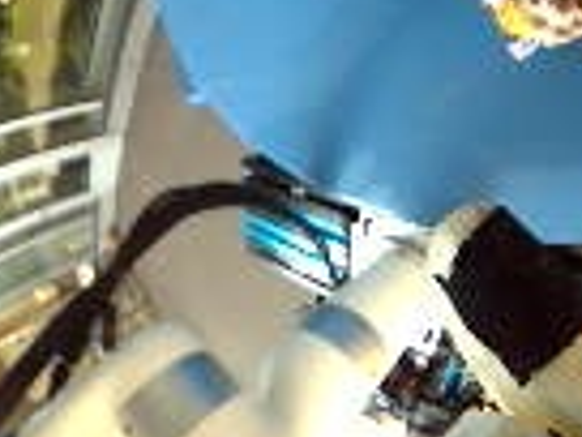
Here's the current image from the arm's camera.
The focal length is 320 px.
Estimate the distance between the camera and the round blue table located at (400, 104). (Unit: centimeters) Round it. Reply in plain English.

About 27 centimeters from the camera.

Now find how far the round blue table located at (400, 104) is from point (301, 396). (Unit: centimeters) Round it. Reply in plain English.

Looks like 26 centimeters.

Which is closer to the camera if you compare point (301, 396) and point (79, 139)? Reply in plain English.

Point (301, 396) sits closer.

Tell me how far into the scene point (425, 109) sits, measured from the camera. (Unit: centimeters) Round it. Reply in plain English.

Roughly 25 centimeters from the viewpoint.

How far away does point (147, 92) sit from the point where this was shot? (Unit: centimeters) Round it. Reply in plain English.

It's roughly 233 centimeters from the lens.

